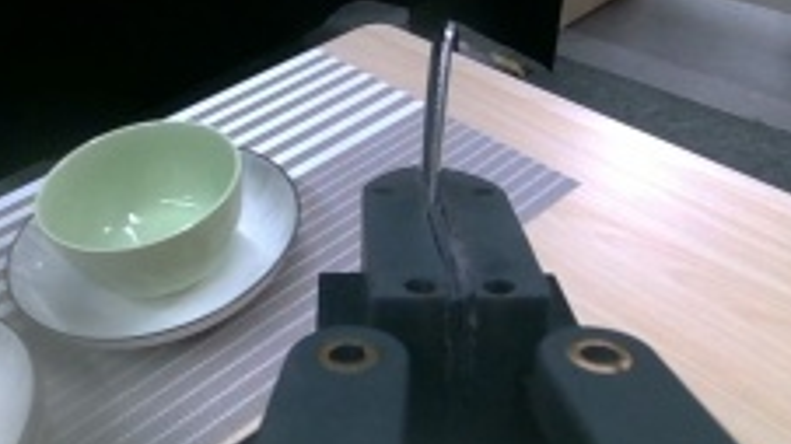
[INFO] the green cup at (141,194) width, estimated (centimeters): 12
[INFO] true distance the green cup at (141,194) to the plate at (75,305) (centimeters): 8
